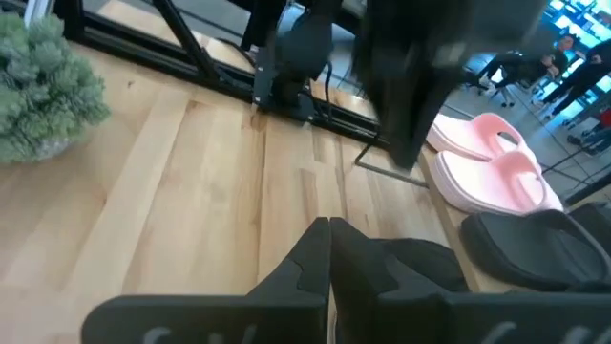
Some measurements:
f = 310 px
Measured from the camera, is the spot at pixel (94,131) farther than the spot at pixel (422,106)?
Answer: Yes.
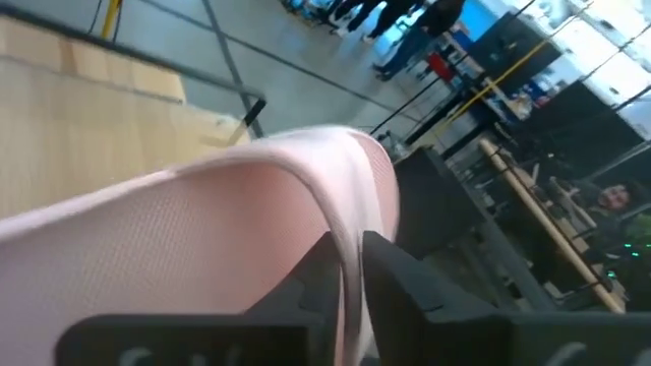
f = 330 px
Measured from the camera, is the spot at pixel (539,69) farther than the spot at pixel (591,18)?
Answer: No.
